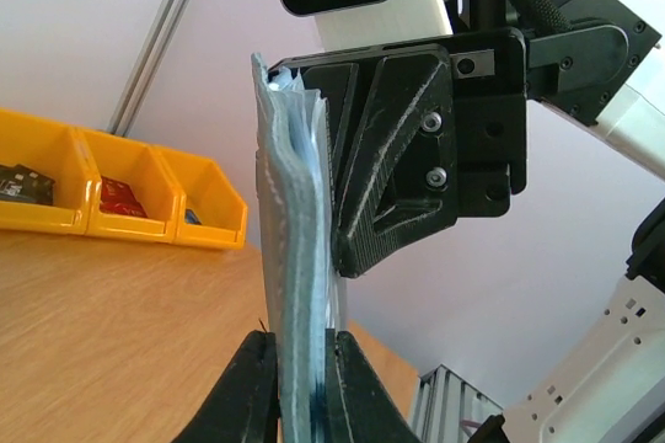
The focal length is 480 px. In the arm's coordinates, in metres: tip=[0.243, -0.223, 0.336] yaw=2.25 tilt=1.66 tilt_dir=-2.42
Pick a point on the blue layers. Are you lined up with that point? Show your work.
Blue layers: at (288, 203)
Going straight down, the gripper lands: below the picture
Offset right in the picture: about -0.018 m
Offset up in the picture: about -0.007 m (measured in the arm's xy plane; from this camera angle, the point appears above the landing spot)
Picture right, in the arm's axes = (cos(yaw), sin(yaw)) = (cos(2.25), sin(2.25)) = (-0.628, 0.778)
Picture up, in the arm's axes = (-sin(yaw), cos(yaw)) = (-0.778, -0.628)
Move = offset right * picture right + offset up * picture up = -0.018 * (-0.628, 0.778) + (-0.007) * (-0.778, -0.628) = (0.017, -0.010) m
Goal = tip + move = (0.243, -0.223) + (0.017, -0.010) = (0.260, -0.233) m
Distance to move = sqrt(0.017^2 + (-0.010)^2) = 0.01972 m
Lined up (within 0.02 m)? 0.01972 < 0.02, so yes
